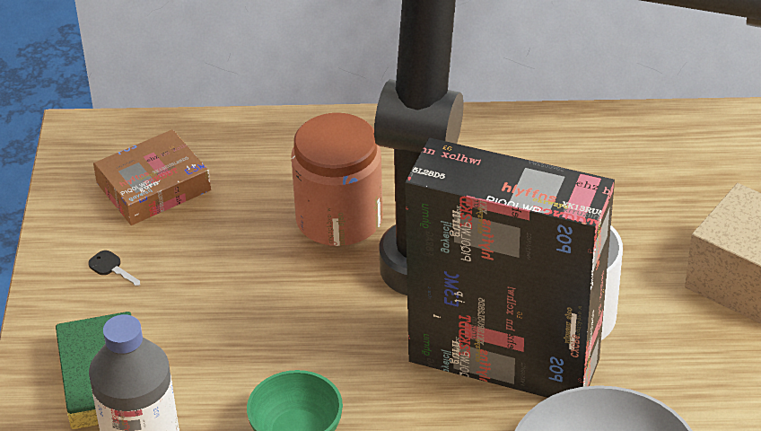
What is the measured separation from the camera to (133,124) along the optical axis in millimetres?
1919

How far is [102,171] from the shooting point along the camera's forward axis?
1826 millimetres

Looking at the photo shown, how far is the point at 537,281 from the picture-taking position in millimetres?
1550

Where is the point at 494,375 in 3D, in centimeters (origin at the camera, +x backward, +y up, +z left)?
(-164.8, -14.0, -10.0)

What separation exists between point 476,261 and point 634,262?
0.837 ft

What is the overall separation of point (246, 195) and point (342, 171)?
0.515 ft

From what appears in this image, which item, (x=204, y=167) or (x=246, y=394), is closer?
(x=246, y=394)

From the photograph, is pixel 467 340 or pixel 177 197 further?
pixel 177 197

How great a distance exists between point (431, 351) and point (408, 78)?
0.244 metres

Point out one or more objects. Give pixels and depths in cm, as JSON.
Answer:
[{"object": "box", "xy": [152, 177], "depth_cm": 181.9}]

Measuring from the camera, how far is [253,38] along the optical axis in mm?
2224

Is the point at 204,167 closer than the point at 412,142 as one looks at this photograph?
No

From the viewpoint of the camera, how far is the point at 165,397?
5.043 ft

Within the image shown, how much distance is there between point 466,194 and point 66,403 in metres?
0.394

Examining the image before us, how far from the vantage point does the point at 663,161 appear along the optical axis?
1.860 metres

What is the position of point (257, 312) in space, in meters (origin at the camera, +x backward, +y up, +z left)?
(-1.725, -0.089, 0.113)

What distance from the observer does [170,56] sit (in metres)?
2.243

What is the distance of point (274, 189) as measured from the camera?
184.3 centimetres
